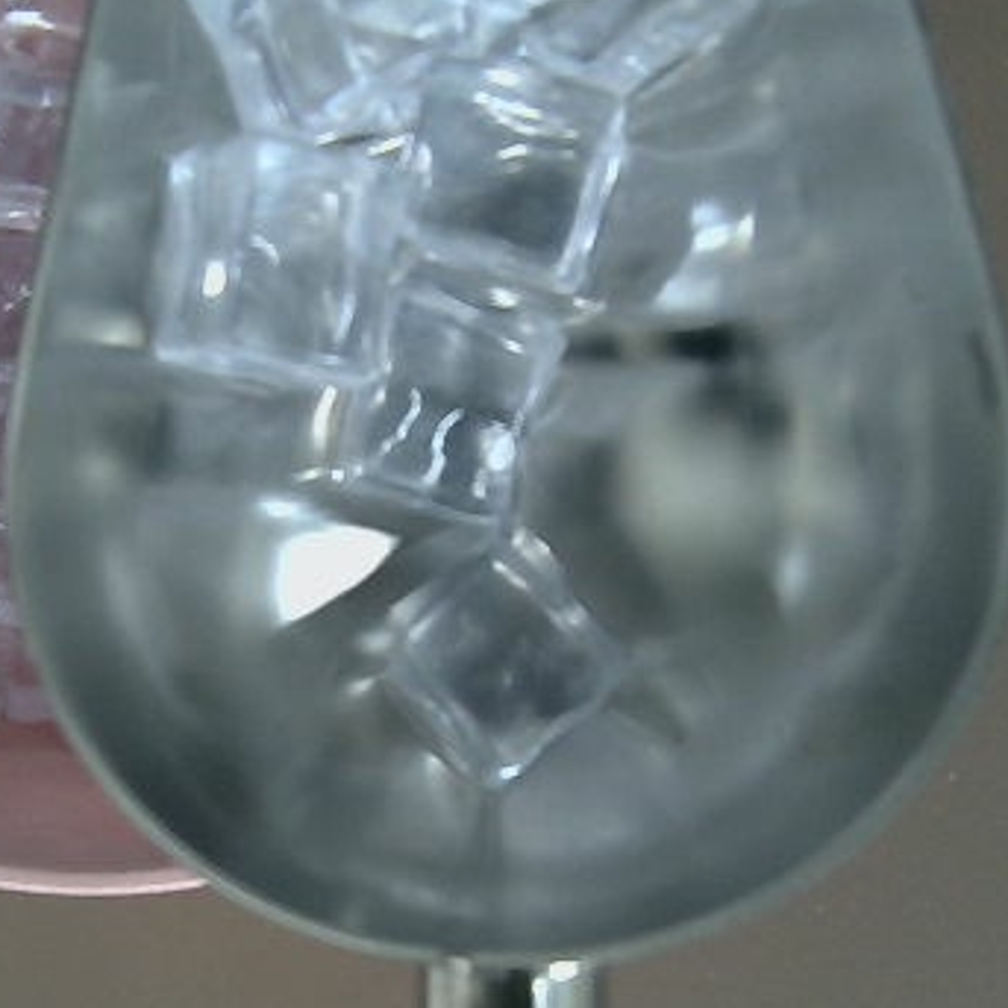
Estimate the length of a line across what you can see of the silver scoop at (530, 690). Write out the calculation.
Physical span ≈ 8.2 cm
Edge pixels: (57, 690), (974, 690)
Span in the image = 974 - 57 = 917 px
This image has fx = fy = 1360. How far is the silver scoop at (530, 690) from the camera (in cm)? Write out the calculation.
Distance from the camera = focal length * physical span / span in the image = 1360 * 8.2 / 917 = 12.2 cm
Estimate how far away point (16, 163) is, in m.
0.262
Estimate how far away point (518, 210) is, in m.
0.134
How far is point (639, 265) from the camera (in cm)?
13.4
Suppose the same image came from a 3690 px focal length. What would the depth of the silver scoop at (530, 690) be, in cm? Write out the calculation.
Distance from the camera = focal length * physical span / span in the image = 3690 * 8.2 / 917 = 33.0 cm
